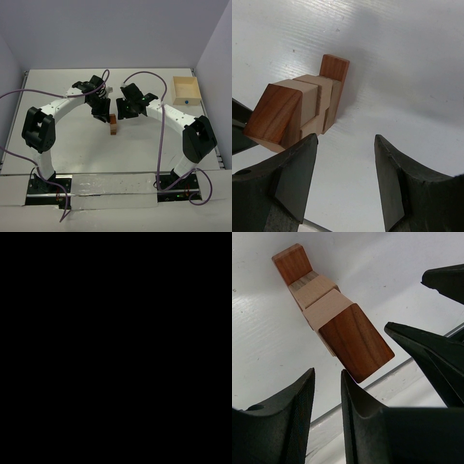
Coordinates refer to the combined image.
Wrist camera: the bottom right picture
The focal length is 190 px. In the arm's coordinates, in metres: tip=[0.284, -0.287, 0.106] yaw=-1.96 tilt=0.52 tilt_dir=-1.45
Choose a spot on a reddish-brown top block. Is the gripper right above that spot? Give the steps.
Reddish-brown top block: pixel (355, 342)
Going straight down, the gripper lands at: (291, 318)
Error right in the image: about 0.010 m
Error up in the image: about 0.038 m (measured in the arm's xy plane; from this camera angle, the point appears below the landing spot)
Image right, in the arm's axes = (cos(yaw), sin(yaw)) = (cos(-1.96), sin(-1.96)) = (-0.379, -0.925)
Image up, in the arm's axes = (-sin(yaw), cos(yaw)) = (0.925, -0.379)
Move = error right * image right + error up * image up = 0.010 * (-0.379, -0.925) + 0.038 * (0.925, -0.379) = (0.031, -0.024) m
Target = tip + move = (0.284, -0.287) + (0.031, -0.024) = (0.315, -0.311) m
Distance to move = sqrt(0.031^2 + (-0.024)^2) = 0.039 m
Lined up (within 0.02 m)? 0.039 >= 0.02, so no
